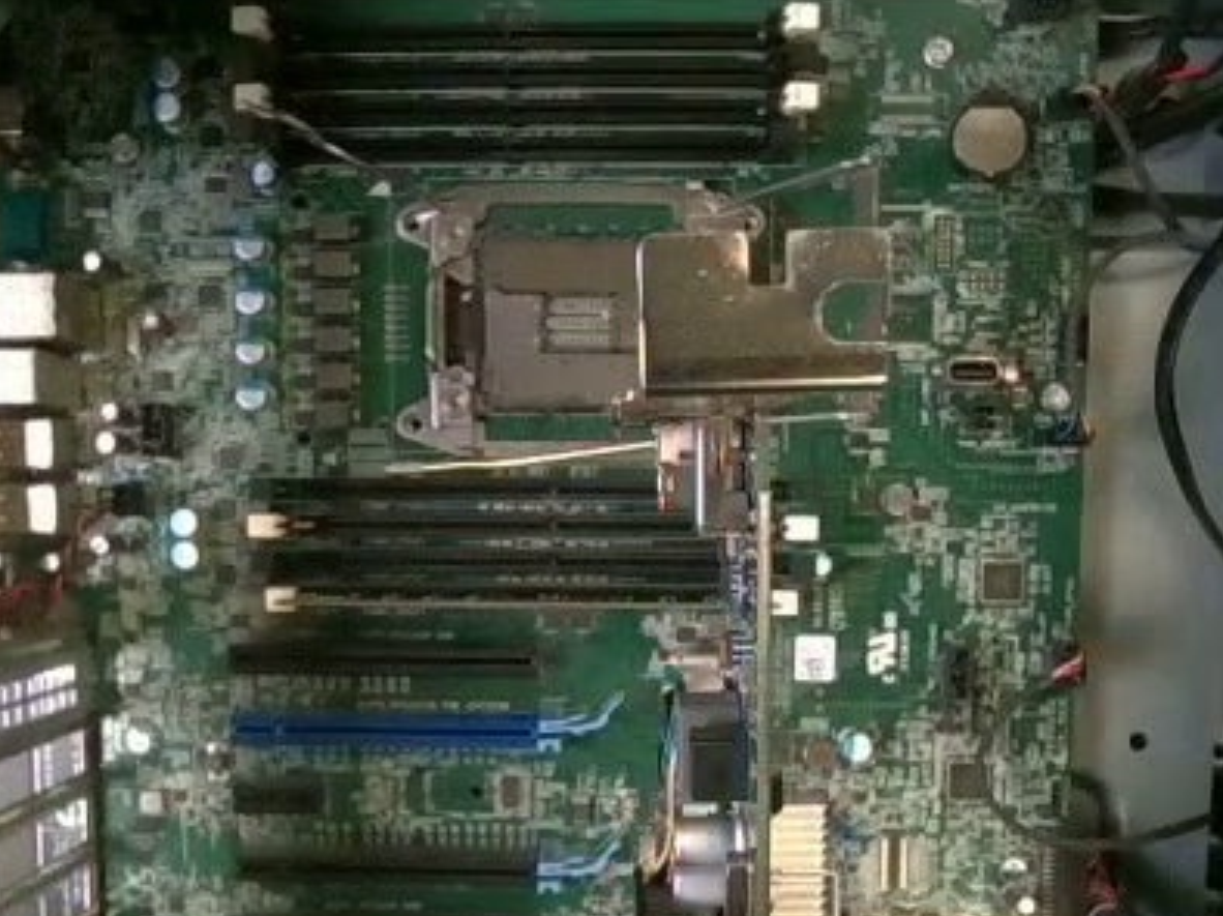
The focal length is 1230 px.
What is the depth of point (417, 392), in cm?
34.7
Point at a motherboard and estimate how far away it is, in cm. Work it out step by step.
Position in the image: (569, 523)
Edge pixels: (62, 553), (1074, 546)
Span in pixels = sqrt((1074 - 62)^2 + (553 - 546)^2) = 1012 px
Physical span ≈ 28.7 cm
Distance = focal length * physical span / span in pixels = 1230 * 28.7 / 1012 = 34.9 cm
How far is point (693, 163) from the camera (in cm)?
33.7
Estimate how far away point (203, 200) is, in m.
0.344
